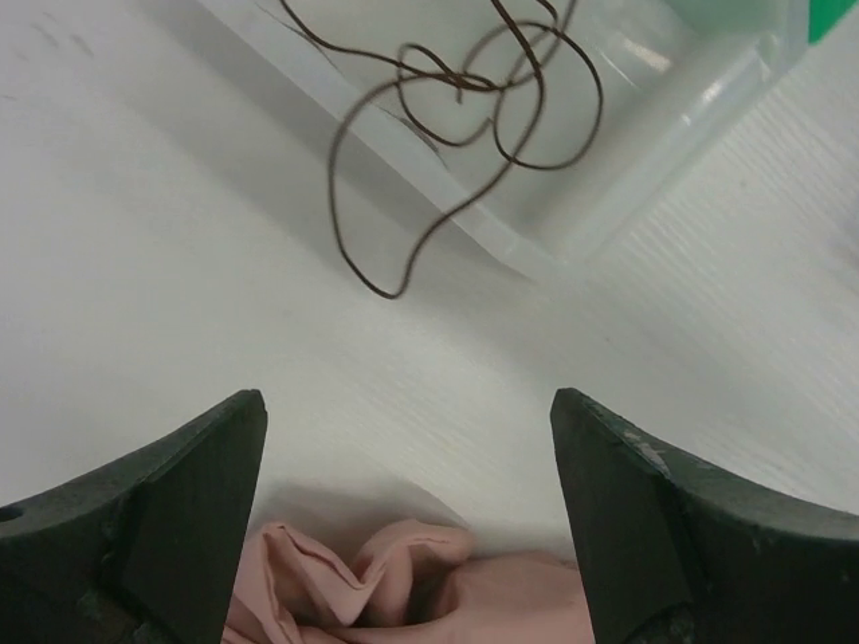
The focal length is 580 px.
[request] How far is the pink cloth at 415,593 from the end effector fingertips?
(1) 19.9 centimeters
(2) 9.9 centimeters
[reply] 1
[request] Need depth of the white bin at 691,57 from the camera.
(1) 23.0 centimeters
(2) 14.9 centimeters
[reply] 1
[request] need to line the fingers up with the white bin at 691,57, which way, left or right?
(1) left
(2) right
[reply] 2
